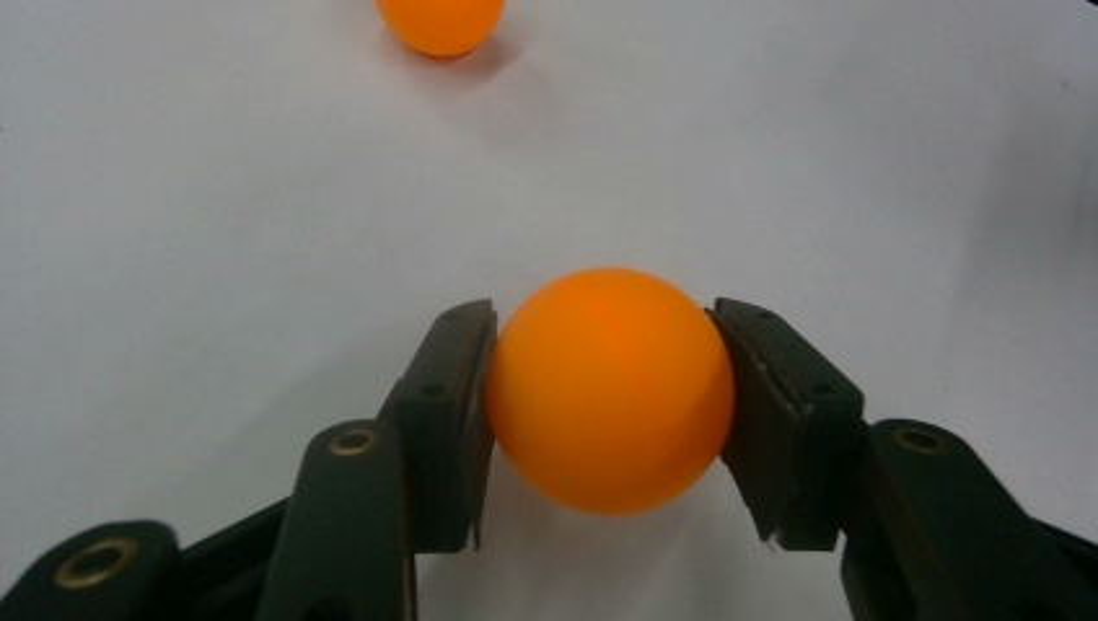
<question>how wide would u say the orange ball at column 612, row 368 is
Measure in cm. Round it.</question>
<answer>3 cm</answer>
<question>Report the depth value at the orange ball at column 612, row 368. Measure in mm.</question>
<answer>69 mm</answer>
